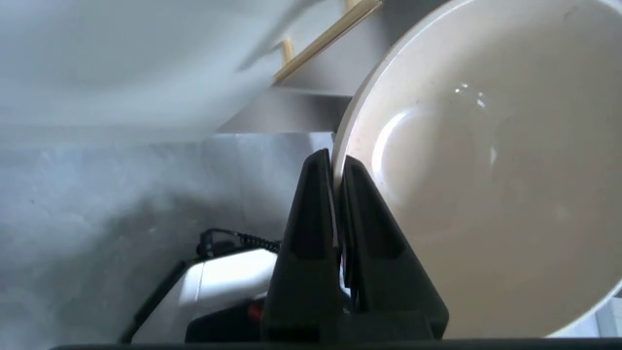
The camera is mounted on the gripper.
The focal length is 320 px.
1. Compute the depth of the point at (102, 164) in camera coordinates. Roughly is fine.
67 cm
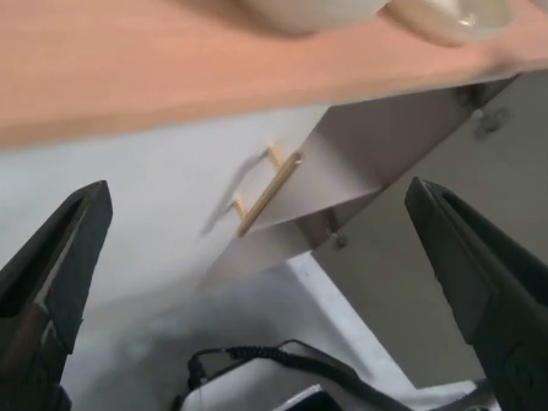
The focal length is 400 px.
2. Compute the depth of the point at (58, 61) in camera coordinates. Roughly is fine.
19 cm
